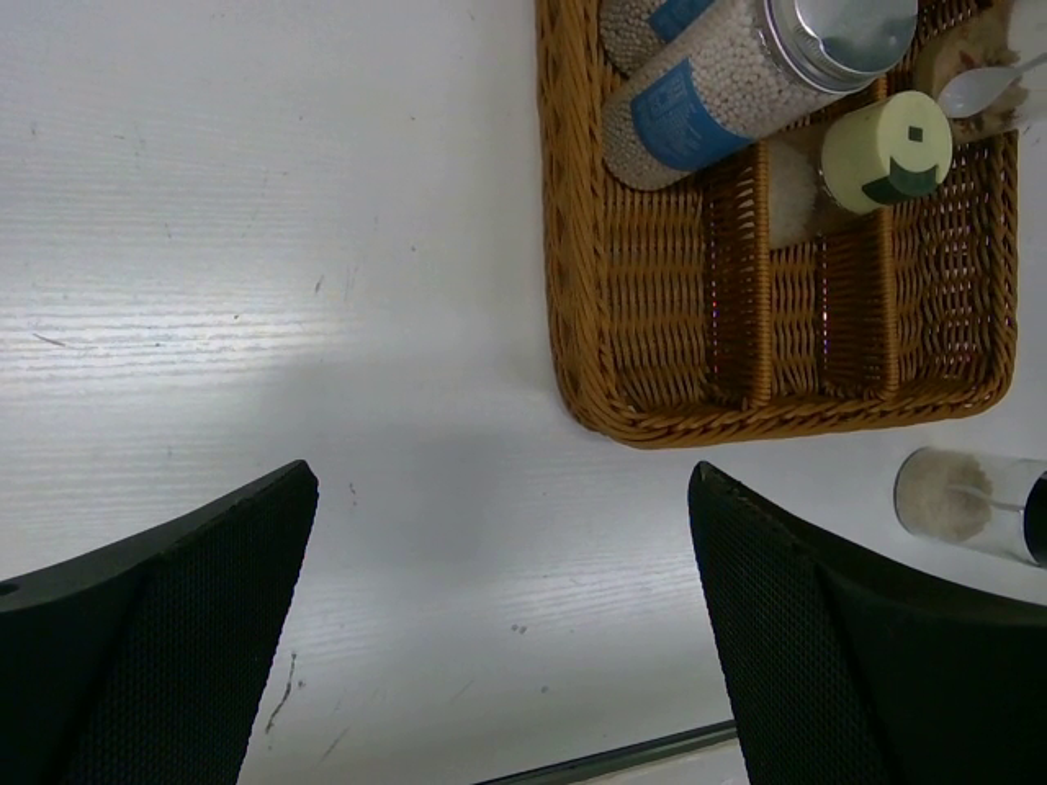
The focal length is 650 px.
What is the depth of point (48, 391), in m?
0.274
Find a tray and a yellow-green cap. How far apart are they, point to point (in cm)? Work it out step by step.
Tray: at (696, 336), depth ≈ 37.8 cm
Yellow-green cap: at (885, 151), depth ≈ 28.1 cm
Difference across the image ≈ 9.3 cm
Depth difference = 37.8 - 28.1 = 9.7 cm
Distance = √(difference across the image² + depth difference²) = √(9.3² + 9.7²) = 13.4 cm
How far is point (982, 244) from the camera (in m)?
0.396
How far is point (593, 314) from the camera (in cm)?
29.4
